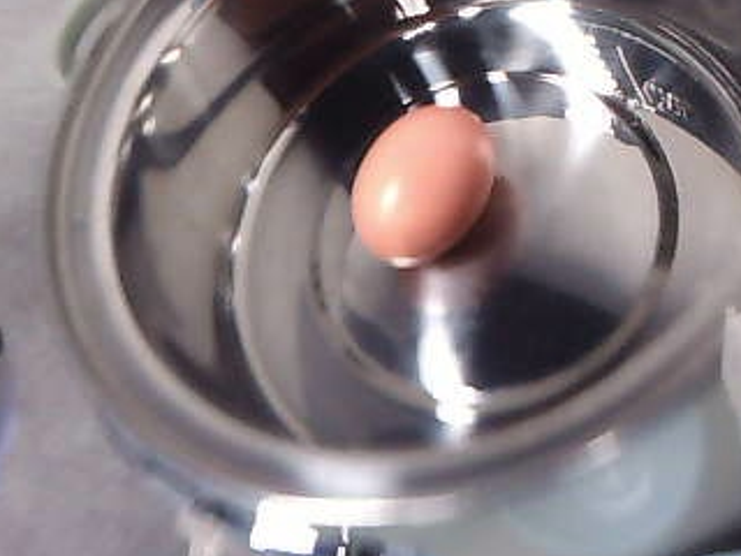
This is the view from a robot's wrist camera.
how far the exposed egg located at (x=424, y=184) from gripper fingers
A. 5 cm B. 10 cm C. 20 cm D. 42 cm
Answer:
C. 20 cm
